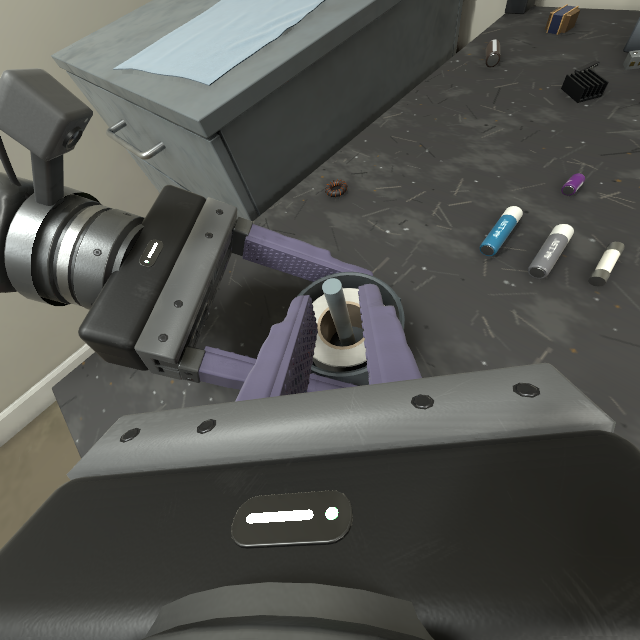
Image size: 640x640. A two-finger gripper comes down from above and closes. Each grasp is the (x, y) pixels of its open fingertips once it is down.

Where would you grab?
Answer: [[524, 245], [574, 263]]

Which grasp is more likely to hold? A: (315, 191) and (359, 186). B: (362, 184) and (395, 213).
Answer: A

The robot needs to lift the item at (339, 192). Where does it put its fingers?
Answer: [[316, 195], [357, 185]]

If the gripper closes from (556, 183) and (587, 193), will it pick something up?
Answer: Yes

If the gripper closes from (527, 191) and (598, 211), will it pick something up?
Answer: No

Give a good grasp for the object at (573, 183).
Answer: [[552, 181], [593, 194]]

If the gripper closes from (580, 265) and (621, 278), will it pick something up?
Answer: Yes

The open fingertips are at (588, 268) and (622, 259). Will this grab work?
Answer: No

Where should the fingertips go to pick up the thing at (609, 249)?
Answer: [[579, 257], [630, 274]]

